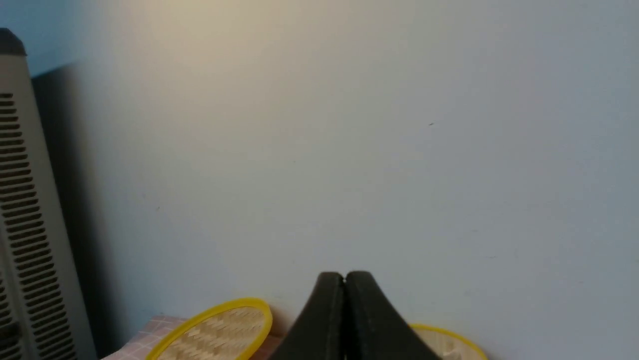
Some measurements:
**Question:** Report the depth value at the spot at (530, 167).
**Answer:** Its depth is about 23.0 inches.

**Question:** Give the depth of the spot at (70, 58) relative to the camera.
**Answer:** The depth is 38.9 inches.

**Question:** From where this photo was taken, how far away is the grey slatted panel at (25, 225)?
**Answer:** It's roughly 36.2 inches from the lens.

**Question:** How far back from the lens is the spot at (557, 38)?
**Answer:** Estimated at 21.0 inches.

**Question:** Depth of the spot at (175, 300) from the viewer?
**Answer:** Maybe 39.8 inches.

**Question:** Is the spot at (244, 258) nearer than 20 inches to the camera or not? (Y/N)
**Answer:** N

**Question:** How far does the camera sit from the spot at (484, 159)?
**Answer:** Looks like 24.1 inches.

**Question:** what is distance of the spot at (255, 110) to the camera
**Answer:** It's roughly 31.0 inches from the lens.

